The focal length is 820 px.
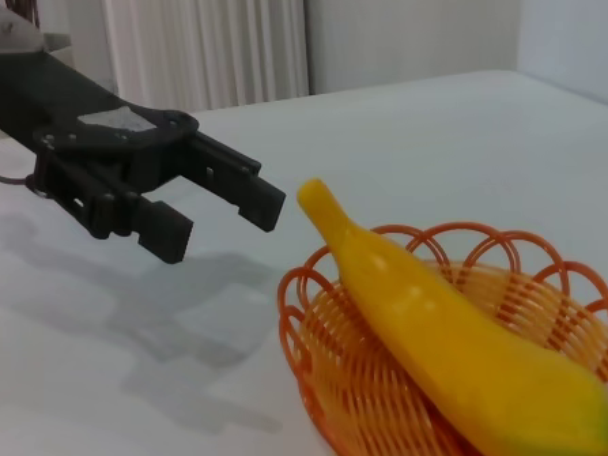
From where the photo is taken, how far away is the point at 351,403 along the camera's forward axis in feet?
0.963

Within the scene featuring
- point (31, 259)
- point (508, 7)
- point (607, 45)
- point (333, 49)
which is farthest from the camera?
point (333, 49)

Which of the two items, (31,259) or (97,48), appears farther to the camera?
(97,48)

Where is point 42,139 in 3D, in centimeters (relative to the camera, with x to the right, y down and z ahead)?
(-9.9, -3.3, 31.6)

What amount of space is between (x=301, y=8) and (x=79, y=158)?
4.910 feet

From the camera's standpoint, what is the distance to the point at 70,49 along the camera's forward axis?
2230mm

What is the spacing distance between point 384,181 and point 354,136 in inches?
3.85

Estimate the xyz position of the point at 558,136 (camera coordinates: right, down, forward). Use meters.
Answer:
(0.181, -0.065, 0.591)

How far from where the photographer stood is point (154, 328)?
37.4 centimetres

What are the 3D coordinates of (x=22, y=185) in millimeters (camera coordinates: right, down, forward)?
(-190, -28, 563)

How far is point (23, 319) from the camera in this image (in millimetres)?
390

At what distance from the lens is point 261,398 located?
0.318 meters

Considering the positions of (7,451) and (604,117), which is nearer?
(7,451)

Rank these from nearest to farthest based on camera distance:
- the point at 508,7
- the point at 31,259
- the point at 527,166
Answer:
the point at 31,259 → the point at 527,166 → the point at 508,7

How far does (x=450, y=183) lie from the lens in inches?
20.49

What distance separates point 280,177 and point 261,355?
21.9 cm

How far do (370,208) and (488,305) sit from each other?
16.2cm

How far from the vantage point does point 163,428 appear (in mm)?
306

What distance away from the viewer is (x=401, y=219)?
47.0cm

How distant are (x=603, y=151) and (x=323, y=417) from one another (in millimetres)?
380

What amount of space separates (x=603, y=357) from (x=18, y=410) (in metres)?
0.219

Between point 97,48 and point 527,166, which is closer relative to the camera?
point 527,166

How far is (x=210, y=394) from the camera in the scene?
1.061 ft
